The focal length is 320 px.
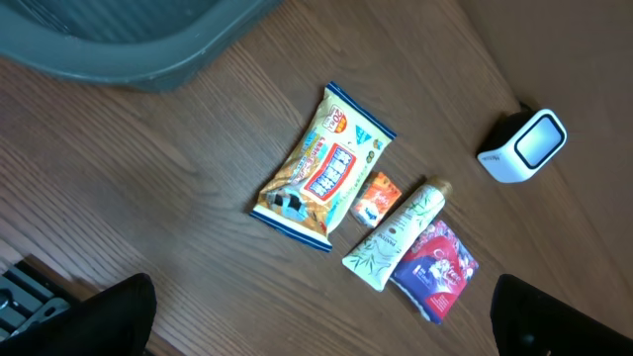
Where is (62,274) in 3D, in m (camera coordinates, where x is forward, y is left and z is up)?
(0.373, 0.299, -0.112)

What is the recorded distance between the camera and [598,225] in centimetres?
74.0

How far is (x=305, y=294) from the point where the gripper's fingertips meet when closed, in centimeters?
41.7

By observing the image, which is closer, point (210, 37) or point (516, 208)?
point (210, 37)

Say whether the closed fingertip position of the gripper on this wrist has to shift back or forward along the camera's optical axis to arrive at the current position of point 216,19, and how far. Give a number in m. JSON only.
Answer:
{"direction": "forward", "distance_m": 0.065}

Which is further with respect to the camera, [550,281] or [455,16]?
[550,281]

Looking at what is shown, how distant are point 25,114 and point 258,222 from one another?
29.6cm

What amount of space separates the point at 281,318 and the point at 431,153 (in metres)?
0.37

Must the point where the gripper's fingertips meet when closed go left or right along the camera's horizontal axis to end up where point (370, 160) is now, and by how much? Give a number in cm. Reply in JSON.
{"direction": "right", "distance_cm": 7.9}

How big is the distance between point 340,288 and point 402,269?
3.96 inches

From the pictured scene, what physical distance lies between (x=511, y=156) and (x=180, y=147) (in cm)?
53.6

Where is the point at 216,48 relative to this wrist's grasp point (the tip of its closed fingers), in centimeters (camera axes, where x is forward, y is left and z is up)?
(7.4, 5.3, 10.2)

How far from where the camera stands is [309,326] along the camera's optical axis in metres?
0.49

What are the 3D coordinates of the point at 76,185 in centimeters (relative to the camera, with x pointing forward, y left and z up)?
(37.5, 28.5, -0.7)

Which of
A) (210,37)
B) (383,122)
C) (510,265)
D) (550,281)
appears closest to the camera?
(210,37)

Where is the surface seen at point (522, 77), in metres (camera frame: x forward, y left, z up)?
(0.607, -0.390, 0.194)

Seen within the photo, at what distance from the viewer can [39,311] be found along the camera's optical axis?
1.126 ft

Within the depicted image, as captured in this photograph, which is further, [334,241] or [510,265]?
[510,265]

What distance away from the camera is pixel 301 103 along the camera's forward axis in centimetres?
47.6

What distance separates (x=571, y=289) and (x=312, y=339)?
2.085ft

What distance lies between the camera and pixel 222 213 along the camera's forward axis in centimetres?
43.8

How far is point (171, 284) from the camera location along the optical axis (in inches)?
16.42

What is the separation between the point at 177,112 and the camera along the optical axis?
1.355ft

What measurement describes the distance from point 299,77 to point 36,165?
34.1cm

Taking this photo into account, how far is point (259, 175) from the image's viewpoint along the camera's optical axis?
456mm

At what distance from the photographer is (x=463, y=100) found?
1.945 ft

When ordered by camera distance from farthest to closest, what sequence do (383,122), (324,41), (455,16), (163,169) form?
(455,16)
(383,122)
(324,41)
(163,169)
